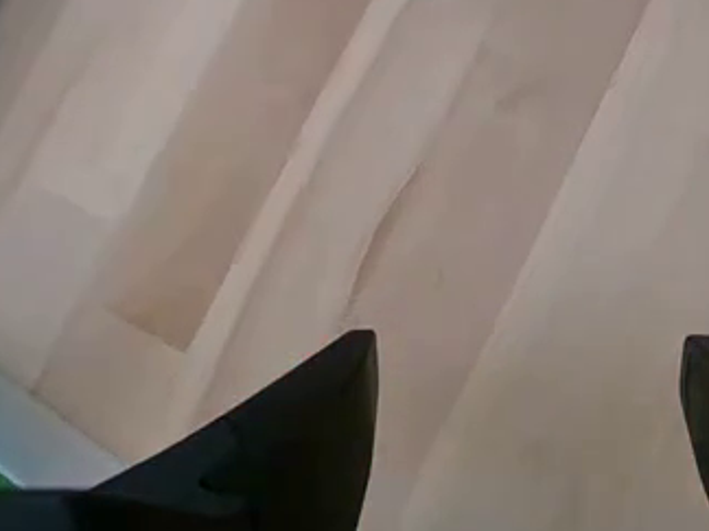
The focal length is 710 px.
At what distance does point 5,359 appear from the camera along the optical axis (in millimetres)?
284

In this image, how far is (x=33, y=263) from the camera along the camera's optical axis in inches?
11.29

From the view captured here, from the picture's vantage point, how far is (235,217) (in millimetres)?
269

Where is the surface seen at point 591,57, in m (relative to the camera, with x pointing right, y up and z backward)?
(0.085, 0.074, -0.242)

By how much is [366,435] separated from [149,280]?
0.19m

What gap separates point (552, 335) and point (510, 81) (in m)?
0.09

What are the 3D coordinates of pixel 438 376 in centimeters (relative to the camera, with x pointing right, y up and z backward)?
(3.0, -3.8, -24.3)

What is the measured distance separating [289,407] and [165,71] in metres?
0.23

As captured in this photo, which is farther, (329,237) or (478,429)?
(329,237)

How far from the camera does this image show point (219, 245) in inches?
10.58

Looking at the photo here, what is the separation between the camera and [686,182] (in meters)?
0.23

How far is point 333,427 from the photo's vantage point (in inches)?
3.22

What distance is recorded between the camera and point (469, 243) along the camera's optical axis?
0.24 metres

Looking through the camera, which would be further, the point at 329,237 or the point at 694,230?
the point at 329,237

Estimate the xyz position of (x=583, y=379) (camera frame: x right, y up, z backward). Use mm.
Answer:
(77, -38, -230)

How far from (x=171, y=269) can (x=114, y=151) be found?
53mm

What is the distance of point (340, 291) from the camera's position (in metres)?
0.26

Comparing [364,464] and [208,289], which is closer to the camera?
[364,464]

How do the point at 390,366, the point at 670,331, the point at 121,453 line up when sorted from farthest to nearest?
the point at 121,453
the point at 390,366
the point at 670,331

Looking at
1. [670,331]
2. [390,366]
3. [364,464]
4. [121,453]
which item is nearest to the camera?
[364,464]

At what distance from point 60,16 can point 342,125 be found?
0.422 feet

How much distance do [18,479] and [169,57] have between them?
159 millimetres

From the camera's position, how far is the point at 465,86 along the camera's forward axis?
0.25m
